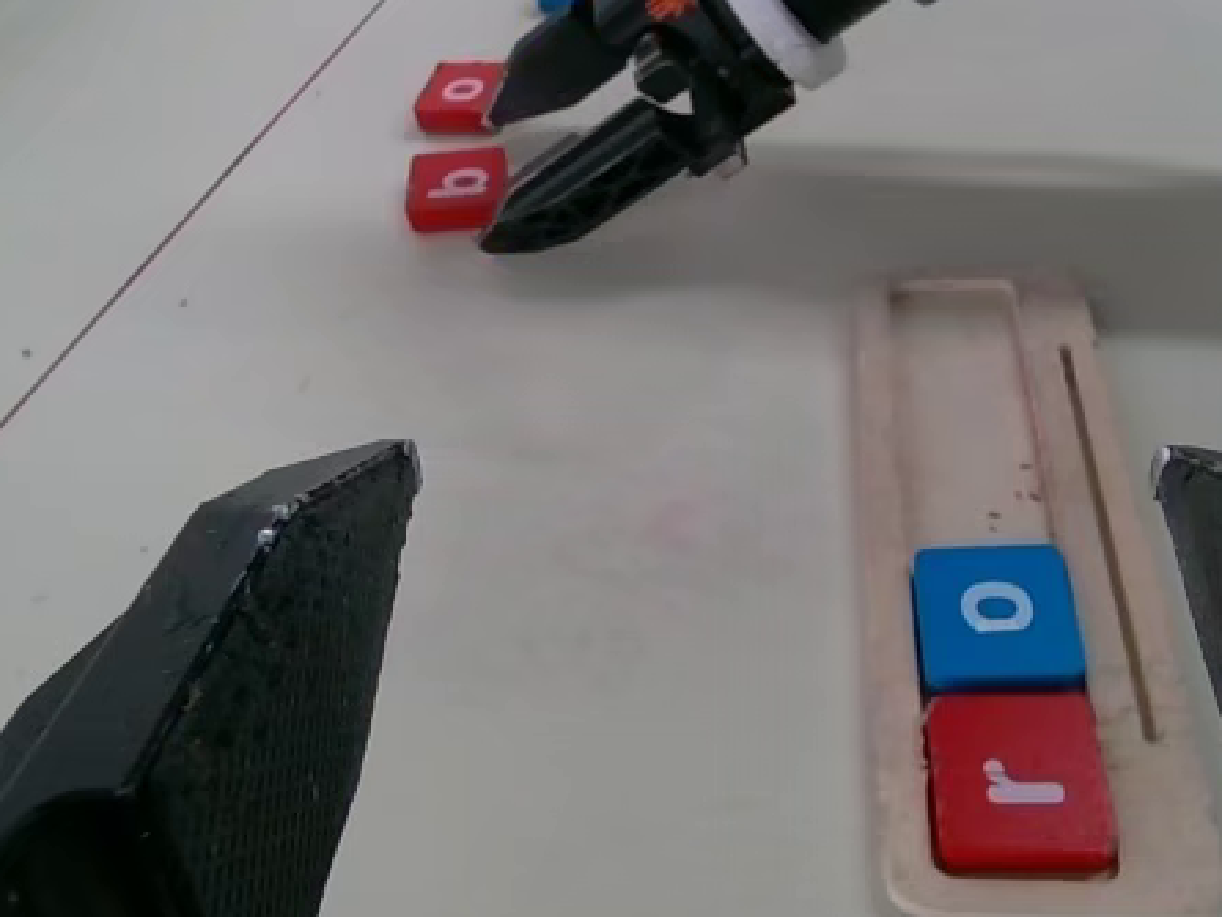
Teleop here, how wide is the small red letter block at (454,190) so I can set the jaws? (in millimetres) 29 millimetres.
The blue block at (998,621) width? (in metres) 0.030 metres.
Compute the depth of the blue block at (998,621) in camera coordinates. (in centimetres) 21.2 centimetres.
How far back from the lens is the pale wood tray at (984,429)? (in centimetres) 25.1 centimetres.
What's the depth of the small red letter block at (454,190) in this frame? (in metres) 0.318 metres.
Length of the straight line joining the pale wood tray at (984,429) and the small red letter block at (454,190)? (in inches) 6.6 inches.
